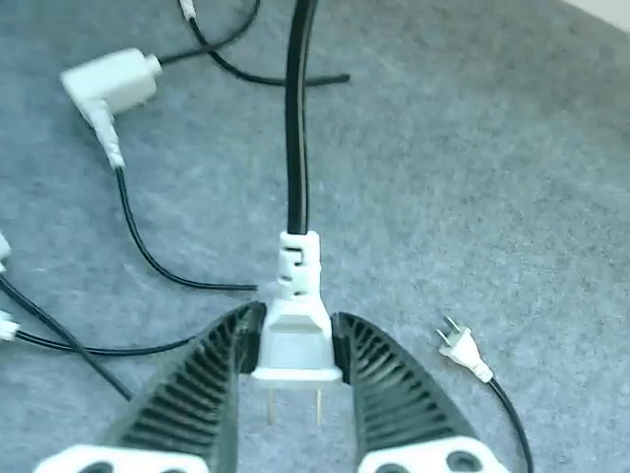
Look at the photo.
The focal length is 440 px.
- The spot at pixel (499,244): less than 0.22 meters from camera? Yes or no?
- no
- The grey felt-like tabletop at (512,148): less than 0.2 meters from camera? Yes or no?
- no
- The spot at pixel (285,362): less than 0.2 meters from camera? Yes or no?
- yes
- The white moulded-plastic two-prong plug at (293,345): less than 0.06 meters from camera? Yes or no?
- no
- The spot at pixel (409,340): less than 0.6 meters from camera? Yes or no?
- yes
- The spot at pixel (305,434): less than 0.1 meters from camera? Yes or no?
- no
